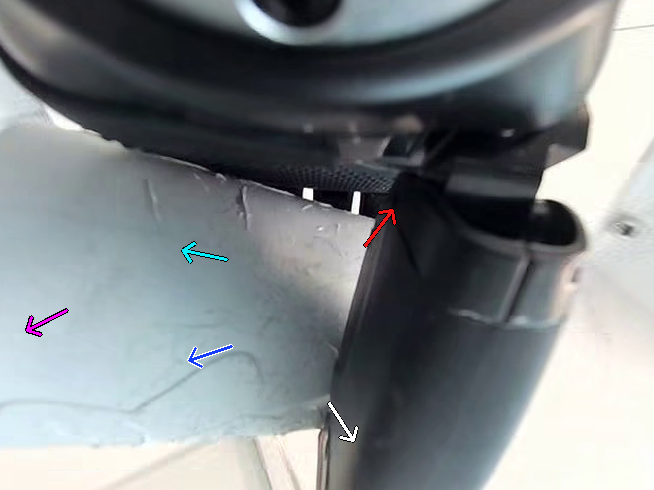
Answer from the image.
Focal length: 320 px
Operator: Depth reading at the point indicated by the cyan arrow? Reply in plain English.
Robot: It's roughly 0.078 m from the lens.
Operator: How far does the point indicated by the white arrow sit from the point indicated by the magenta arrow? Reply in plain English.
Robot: The distance is about 0.070 m.
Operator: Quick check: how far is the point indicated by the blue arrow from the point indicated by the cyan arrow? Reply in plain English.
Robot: Best guess: 0.026 m.
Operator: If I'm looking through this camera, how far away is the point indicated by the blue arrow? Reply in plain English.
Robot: 0.073 m, roughly.
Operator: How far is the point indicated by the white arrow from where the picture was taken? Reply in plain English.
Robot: Estimated at 0.067 m.
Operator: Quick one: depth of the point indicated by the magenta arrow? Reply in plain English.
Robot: 0.066 m from the camera.
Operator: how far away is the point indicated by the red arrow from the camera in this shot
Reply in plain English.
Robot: Close to 0.060 m.
